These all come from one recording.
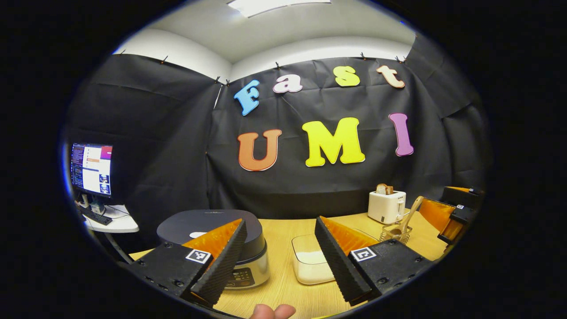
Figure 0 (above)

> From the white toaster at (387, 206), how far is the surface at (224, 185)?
Around 94.5 centimetres.
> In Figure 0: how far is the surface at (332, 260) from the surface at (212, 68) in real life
About 204.1 centimetres.
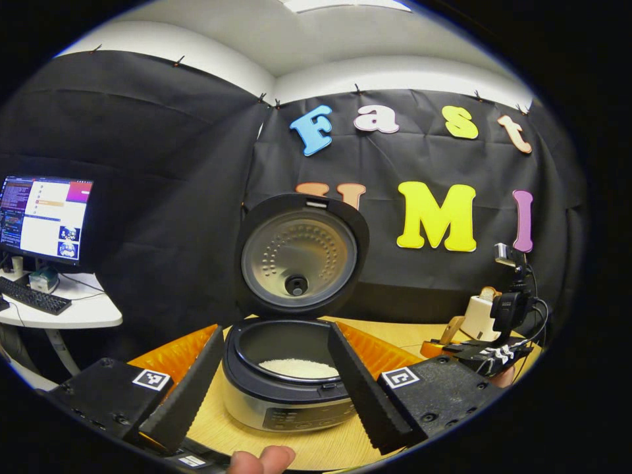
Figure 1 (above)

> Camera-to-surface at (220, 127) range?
84.4 centimetres, roughly.
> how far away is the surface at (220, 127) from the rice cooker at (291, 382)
Approximately 114.7 centimetres.
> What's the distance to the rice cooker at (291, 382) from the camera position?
It's 16.4 centimetres away.
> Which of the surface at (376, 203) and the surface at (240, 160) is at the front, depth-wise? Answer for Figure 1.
That would be the surface at (376, 203).
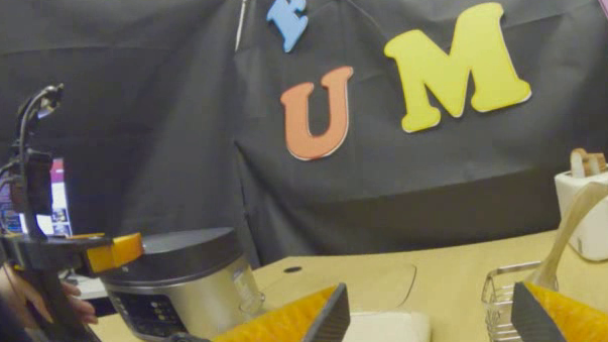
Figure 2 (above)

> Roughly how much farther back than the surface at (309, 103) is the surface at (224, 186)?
Around 25.3 centimetres, I think.
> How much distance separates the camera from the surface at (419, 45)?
I'd say 80.1 centimetres.
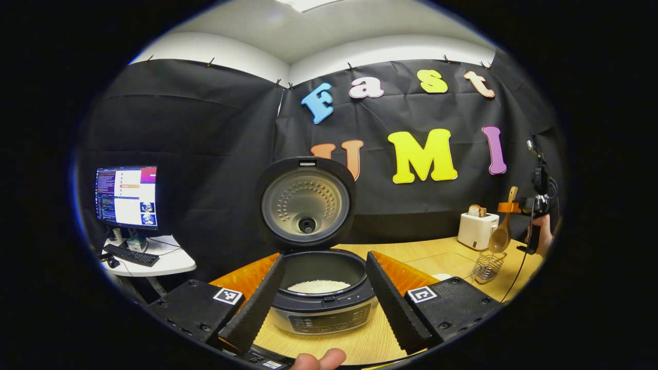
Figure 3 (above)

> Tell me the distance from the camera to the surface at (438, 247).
55.9 centimetres from the camera.
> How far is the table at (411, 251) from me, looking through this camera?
It's about 57.8 centimetres away.
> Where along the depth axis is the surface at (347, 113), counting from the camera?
About 85.3 centimetres.
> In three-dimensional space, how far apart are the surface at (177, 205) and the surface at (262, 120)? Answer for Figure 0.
87.6 centimetres
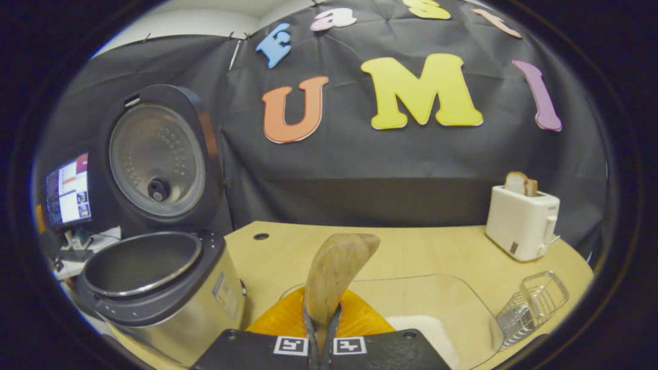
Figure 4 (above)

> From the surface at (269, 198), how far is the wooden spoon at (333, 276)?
84.9 centimetres or so.
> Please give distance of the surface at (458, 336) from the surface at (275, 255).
Just about 43.8 centimetres.
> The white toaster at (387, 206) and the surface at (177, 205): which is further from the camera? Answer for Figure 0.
The surface at (177, 205), I'd say.
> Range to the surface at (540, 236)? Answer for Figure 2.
About 61.5 centimetres from the camera.
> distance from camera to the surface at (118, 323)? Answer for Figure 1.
28.8 centimetres from the camera.
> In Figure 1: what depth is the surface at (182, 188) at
Around 75.4 centimetres.
